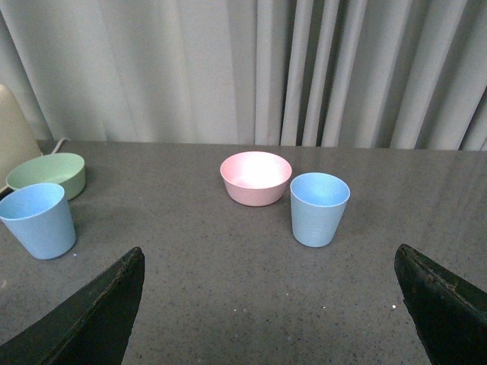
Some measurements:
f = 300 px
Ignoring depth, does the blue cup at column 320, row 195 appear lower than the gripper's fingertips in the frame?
no
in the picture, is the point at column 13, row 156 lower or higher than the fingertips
higher
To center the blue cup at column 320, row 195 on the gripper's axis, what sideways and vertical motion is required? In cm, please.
10.2 centimetres to the right, then 16.1 centimetres down
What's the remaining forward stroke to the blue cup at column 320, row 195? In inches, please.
11.6 inches
